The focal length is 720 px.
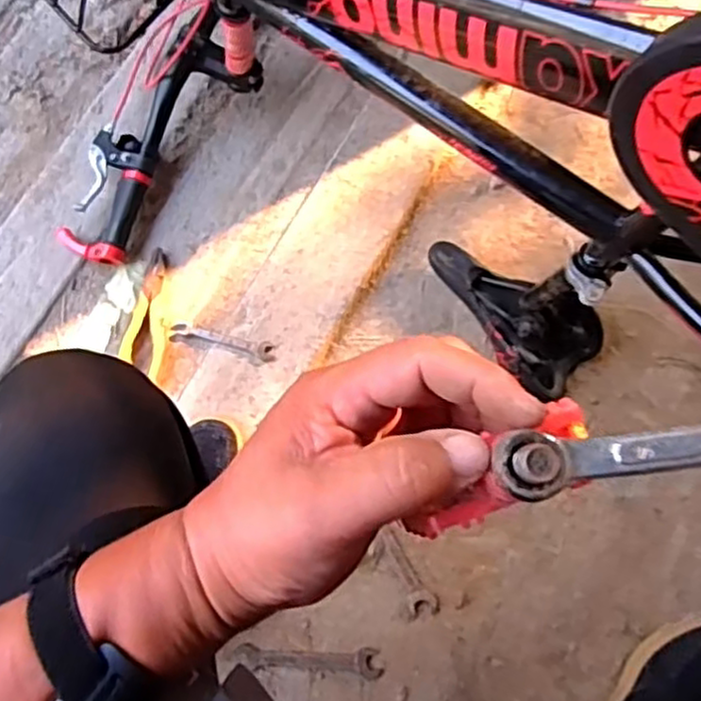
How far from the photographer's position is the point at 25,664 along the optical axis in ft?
0.826

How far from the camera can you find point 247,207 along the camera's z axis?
89.1cm

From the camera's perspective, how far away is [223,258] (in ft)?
2.860

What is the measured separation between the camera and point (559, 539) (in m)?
0.857

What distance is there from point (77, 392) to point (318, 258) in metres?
0.581

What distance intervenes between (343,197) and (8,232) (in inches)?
16.55

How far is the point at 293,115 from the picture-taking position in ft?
3.044

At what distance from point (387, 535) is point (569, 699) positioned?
0.253m

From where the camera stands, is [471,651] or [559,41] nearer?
[559,41]

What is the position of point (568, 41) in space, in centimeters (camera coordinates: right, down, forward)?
(13.7, -20.3, 50.1)

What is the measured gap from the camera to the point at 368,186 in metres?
0.916

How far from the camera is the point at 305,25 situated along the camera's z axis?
2.227 ft

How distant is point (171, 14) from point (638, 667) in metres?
0.948

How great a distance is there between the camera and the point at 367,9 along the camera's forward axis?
0.594 metres

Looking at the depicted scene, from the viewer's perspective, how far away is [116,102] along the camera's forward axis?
35.06 inches

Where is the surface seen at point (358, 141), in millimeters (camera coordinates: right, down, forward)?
(2, -269, 935)

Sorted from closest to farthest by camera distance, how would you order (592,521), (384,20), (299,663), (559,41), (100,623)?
(100,623), (559,41), (384,20), (299,663), (592,521)

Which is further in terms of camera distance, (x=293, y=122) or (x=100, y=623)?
(x=293, y=122)

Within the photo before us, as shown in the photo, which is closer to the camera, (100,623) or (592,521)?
(100,623)

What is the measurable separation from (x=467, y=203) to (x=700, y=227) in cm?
48.2

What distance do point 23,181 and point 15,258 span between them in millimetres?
104

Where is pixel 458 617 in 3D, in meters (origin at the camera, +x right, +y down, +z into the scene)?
(0.111, 0.294, 0.828)

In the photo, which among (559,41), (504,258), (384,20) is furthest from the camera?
(504,258)
